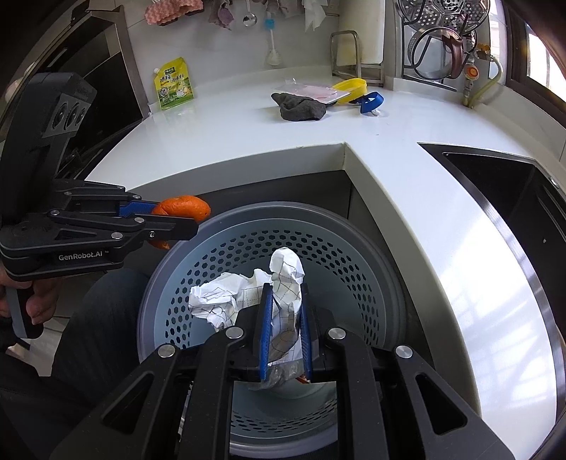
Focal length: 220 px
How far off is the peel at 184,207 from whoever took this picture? Around 14.8 centimetres.
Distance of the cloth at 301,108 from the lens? Around 25.3 centimetres.
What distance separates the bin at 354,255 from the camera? 22.7 centimetres from the camera.
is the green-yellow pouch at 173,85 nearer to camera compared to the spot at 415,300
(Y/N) N
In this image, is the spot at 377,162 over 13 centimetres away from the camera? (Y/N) Y
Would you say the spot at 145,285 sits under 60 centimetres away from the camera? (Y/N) Y
